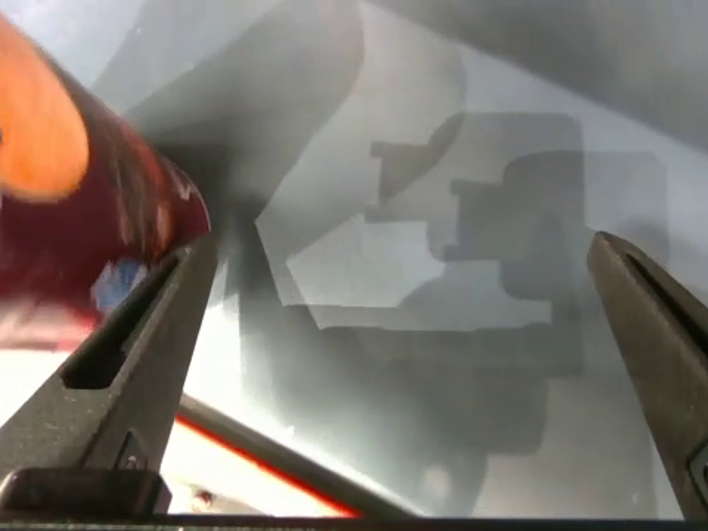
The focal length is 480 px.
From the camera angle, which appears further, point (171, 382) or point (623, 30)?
point (623, 30)

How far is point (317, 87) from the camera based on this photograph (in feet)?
0.504

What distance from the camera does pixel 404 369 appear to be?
13.6 cm

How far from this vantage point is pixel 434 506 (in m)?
0.131

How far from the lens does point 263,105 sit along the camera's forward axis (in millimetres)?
153

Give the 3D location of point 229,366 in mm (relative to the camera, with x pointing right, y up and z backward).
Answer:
(-35, -29, -139)

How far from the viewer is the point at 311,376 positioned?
137mm

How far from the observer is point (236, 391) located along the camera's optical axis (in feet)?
0.451

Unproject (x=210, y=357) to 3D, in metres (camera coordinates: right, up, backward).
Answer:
(-0.041, -0.027, -0.140)

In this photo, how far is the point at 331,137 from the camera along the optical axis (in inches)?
5.91

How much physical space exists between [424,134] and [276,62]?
0.176ft

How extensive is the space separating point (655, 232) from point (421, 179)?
72 millimetres

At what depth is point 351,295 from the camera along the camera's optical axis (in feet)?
0.461

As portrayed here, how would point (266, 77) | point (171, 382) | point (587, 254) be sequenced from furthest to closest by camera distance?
point (266, 77), point (587, 254), point (171, 382)

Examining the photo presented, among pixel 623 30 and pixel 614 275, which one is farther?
pixel 623 30

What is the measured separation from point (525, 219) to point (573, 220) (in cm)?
1.4

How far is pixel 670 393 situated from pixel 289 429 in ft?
0.304

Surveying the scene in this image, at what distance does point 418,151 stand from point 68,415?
0.114 m

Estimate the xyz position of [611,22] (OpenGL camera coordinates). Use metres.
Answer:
(0.085, 0.080, -0.155)

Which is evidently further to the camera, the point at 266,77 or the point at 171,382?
the point at 266,77

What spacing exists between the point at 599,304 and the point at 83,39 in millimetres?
186

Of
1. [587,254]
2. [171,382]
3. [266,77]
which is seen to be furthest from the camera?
[266,77]

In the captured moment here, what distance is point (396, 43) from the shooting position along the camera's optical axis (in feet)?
0.510
